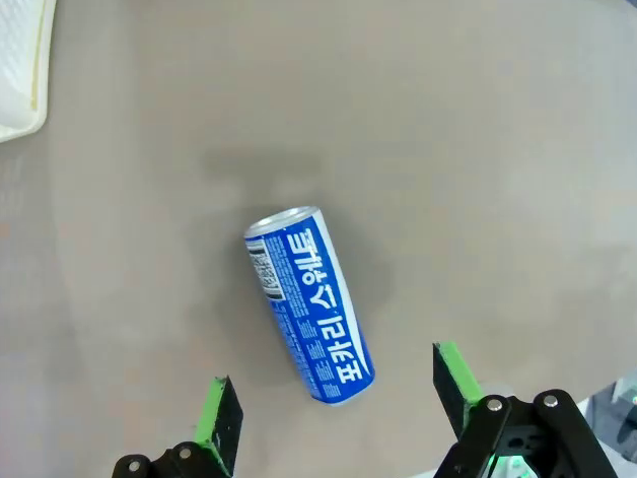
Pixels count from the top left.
camera depth of the spot at pixel (517, 115) (centimetres): 32
depth at the spot at pixel (474, 18) (centimetres): 29
estimated 3D distance, the spot at pixel (474, 18) to the spot at pixel (110, 200) (centimetres): 36
